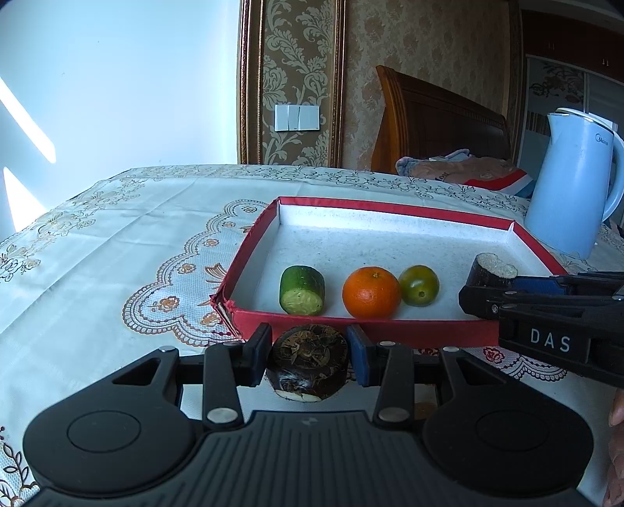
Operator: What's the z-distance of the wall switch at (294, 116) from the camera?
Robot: around 35.1in
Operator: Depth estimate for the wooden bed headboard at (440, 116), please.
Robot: around 50.6in
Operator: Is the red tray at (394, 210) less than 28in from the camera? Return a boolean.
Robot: true
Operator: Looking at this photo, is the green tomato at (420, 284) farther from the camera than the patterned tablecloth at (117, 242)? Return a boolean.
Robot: false
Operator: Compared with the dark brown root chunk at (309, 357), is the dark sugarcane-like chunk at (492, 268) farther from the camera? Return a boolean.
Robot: true
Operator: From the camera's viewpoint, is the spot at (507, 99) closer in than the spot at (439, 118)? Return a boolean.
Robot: false
